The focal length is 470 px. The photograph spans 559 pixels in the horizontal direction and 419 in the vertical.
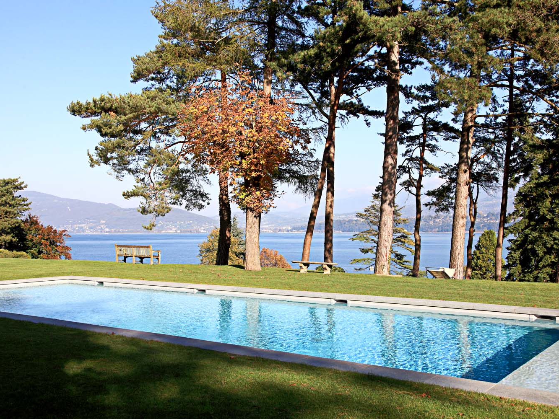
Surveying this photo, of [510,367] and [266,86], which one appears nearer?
[510,367]

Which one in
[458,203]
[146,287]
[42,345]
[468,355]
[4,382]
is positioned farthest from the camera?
[458,203]

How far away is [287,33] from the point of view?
63.1 feet

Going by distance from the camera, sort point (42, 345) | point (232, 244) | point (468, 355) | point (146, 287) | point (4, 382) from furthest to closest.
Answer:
1. point (232, 244)
2. point (146, 287)
3. point (468, 355)
4. point (42, 345)
5. point (4, 382)

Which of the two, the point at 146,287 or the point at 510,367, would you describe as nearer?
the point at 510,367

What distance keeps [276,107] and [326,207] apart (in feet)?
20.3

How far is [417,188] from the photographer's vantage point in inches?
1126

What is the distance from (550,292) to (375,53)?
12216 millimetres

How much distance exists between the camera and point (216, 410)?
3805 mm

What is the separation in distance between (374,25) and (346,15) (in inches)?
71.1

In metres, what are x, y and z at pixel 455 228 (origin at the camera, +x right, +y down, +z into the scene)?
(6.42, 0.69, 17.05)

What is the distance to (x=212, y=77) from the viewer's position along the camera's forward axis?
20770 millimetres

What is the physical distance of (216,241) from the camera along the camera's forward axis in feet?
201

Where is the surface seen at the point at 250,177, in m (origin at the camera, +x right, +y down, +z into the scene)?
(-1.03, -1.13, 16.72)

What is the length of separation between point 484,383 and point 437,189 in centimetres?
2542

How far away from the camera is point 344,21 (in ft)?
53.8

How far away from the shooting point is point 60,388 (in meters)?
4.29

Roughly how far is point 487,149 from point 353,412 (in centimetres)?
2490

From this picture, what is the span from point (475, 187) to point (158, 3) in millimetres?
20030

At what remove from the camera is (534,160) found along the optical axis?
24966 mm

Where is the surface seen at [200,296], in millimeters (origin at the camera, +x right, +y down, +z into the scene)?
(-2088, 2305, 12409)

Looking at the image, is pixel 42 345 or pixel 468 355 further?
pixel 468 355

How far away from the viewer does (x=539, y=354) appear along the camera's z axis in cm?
655
